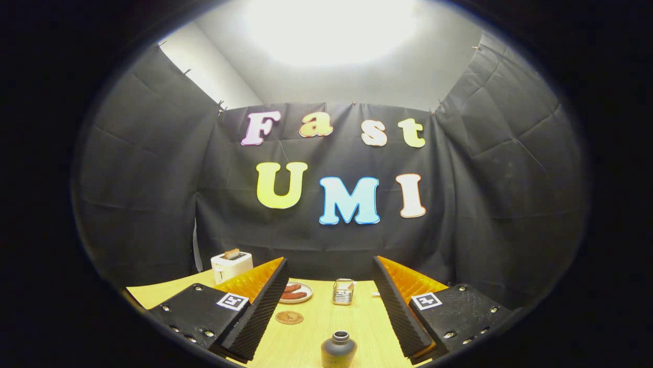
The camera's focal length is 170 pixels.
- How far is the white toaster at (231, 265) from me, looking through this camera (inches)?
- 21.4 inches
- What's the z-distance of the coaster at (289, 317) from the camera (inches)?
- 15.2 inches
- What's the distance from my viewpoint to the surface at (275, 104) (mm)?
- 1324 millimetres
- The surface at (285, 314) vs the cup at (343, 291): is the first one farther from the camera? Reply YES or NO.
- NO
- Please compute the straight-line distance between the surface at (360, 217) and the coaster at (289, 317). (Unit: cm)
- 65.5 centimetres
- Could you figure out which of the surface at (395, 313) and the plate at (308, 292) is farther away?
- the plate at (308, 292)
